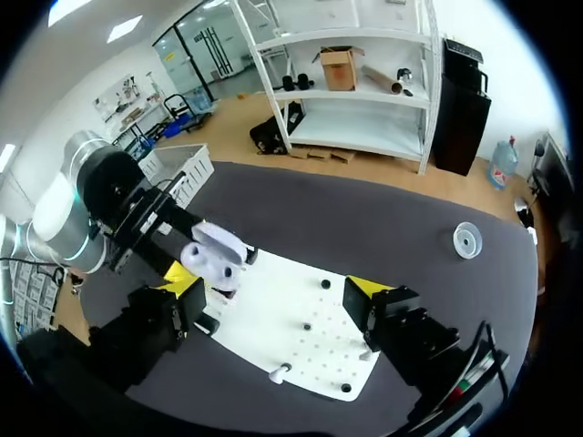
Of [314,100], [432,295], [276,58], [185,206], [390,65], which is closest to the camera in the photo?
[432,295]

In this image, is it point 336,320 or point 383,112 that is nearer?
point 336,320

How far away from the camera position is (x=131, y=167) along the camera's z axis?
138 millimetres

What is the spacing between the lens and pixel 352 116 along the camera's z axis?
1.50 meters

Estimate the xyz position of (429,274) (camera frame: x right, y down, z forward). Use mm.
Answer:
(209, 87, 200)

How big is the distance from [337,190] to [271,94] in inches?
47.17

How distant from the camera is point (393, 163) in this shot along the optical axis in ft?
4.20

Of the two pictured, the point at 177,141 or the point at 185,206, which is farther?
the point at 177,141

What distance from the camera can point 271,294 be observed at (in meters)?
0.25

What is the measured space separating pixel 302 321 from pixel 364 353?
91mm

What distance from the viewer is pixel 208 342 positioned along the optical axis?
0.23 m

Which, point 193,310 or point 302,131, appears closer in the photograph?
point 193,310

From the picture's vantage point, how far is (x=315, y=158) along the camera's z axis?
60.44 inches

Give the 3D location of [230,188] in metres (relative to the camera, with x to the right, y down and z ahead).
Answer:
(-0.111, -0.054, 0.414)

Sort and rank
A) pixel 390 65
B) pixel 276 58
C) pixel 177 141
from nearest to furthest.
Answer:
pixel 390 65
pixel 276 58
pixel 177 141

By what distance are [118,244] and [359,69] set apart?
1.67 metres

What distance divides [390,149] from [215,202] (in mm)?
1270

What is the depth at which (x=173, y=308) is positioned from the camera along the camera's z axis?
0.07m

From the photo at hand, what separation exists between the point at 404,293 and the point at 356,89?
4.077 feet

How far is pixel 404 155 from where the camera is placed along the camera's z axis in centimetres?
112.1

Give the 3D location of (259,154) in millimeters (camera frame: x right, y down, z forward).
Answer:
(-204, -562, 1793)

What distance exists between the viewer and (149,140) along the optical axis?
2872mm

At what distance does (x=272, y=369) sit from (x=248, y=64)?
3.85m
